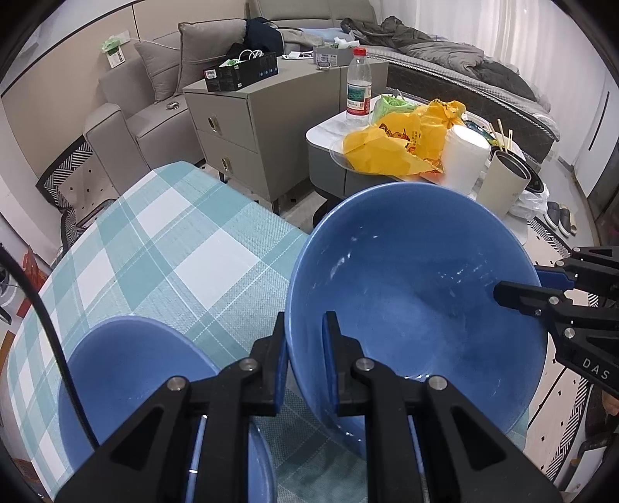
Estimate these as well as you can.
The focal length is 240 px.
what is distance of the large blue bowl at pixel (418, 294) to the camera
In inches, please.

6.9 inches

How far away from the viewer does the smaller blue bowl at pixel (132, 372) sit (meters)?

0.122 meters

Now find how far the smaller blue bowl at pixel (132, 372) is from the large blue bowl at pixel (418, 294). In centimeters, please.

22.9 centimeters

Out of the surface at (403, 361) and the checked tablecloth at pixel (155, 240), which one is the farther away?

The checked tablecloth at pixel (155, 240)

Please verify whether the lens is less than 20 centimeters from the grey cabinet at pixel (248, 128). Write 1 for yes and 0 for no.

0

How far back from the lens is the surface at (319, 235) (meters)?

0.132 meters

